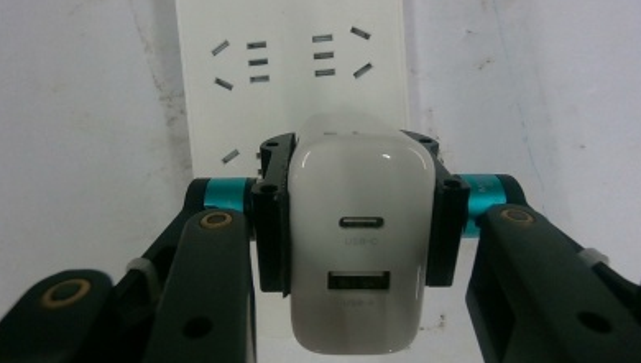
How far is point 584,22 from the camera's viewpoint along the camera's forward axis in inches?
6.02

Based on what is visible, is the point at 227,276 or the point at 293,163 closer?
the point at 227,276

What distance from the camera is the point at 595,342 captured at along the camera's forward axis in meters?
0.048

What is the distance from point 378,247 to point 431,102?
0.321 ft

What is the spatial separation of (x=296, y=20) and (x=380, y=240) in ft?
0.302

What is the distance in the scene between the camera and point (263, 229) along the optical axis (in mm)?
85

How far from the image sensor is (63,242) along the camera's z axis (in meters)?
0.183

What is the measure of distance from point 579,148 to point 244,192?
0.151 metres

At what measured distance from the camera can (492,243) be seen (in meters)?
0.073

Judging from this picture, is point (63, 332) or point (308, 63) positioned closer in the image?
point (63, 332)

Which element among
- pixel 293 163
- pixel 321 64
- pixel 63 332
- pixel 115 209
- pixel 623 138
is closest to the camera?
pixel 63 332

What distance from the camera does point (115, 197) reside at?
17.8 centimetres

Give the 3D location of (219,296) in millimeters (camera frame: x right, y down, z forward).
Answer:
(-16, 18, 56)

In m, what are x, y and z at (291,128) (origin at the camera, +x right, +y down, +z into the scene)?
(-0.011, -0.020, 0.138)

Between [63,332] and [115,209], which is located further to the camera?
[115,209]

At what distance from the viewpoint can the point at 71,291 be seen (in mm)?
57

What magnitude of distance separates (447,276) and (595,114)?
0.121m

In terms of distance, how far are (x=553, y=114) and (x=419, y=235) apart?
0.376 feet

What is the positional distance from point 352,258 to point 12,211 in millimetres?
195

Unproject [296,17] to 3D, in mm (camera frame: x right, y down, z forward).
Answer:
(-9, -62, 134)

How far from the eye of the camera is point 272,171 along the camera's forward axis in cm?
9.1

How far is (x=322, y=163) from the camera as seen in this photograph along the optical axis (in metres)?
0.082

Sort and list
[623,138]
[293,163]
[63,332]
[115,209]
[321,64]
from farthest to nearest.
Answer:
[115,209], [623,138], [321,64], [293,163], [63,332]
